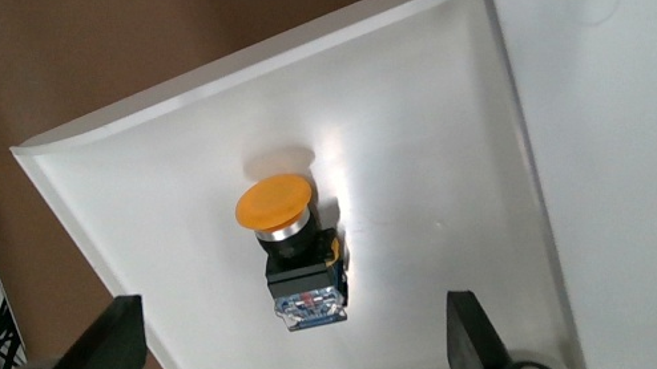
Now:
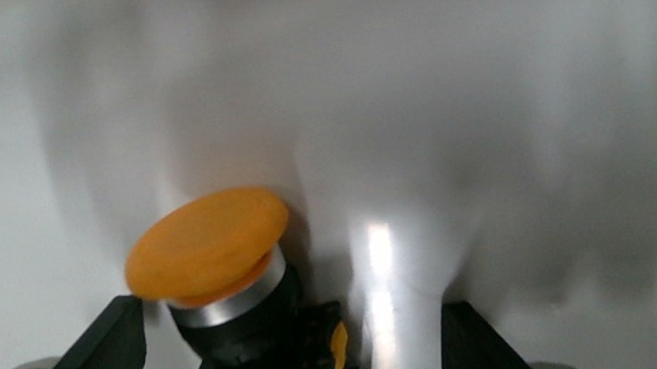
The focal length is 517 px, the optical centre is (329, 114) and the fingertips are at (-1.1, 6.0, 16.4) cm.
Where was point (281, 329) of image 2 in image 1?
[308, 241]
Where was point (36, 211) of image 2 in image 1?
[168, 189]
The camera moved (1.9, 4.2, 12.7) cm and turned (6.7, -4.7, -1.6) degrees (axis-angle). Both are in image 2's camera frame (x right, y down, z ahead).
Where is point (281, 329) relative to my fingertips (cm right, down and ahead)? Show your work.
Same point in image 1: (308, 241)
Lens distortion: small
With the camera's turn undone = (308, 241) rotated by (-6.7, 4.7, 1.6) degrees = (346, 307)
Parallax in x = 346 - 281 = 65 px
Pixels from centre = 346 - 329 = 17 px
Depth = (focal length * move right - pixels from centre * move ahead) / parallax = (517 * 1.9 - 17 * 12.7) / 65 = (982.3 - 215.9) / 65 = 766.4 / 65 = 11.8 cm
Right of the camera = (x - centre x) * depth / focal length = (281 - 329) * 11.8 / 517 = -1.1 cm
Down from the camera = (y - centre y) * depth / focal length = (329 - 114) * 11.8 / 517 = 4.9 cm
Offset = (right, down, depth) - fingertips = (-1.1, 4.9, 11.8) - (-1.1, 6.0, 16.4) = (0.0, -1.1, -4.6) cm
Between the fingers? maybe
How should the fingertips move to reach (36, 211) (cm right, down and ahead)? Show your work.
Same point in image 1: (168, 189)
Lens distortion: small
With the camera's turn undone = (168, 189) rotated by (-6.7, 4.7, 1.6) degrees = (207, 246)
Parallax in x = 207 - 36 = 171 px
Pixels from centre = 207 - 329 = -122 px
Depth = (focal length * move right - pixels from centre * move ahead) / parallax = (517 * 1.9 - (-122) * 12.7) / 171 = (982.3 - (-1549.4)) / 171 = 2531.7 / 171 = 14.8 cm
Right of the camera = (x - centre x) * depth / focal length = (36 - 329) * 14.8 / 517 = -8.4 cm
Down from the camera = (y - centre y) * depth / focal length = (211 - 114) * 14.8 / 517 = 2.8 cm
Offset = (right, down, depth) - fingertips = (-8.4, 2.8, 14.8) - (-1.1, 6.0, 16.4) = (-7.3, -3.2, -1.6) cm
Between the fingers? no
